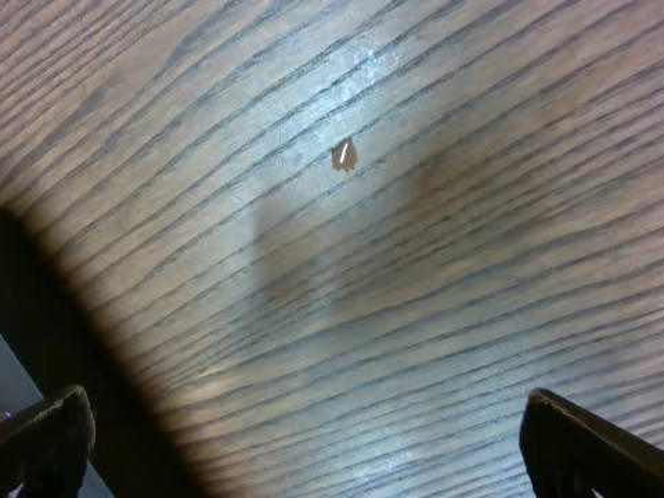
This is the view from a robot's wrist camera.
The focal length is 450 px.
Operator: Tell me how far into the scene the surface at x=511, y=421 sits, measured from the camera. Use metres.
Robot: 0.174 metres.
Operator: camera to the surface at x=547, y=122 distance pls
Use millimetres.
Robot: 148 millimetres.
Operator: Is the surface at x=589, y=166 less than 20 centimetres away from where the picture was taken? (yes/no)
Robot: Yes.
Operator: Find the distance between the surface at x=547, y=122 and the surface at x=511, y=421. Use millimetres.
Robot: 109 millimetres.
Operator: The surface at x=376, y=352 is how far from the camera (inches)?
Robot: 6.8 inches.
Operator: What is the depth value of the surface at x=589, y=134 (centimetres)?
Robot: 14.8 centimetres.
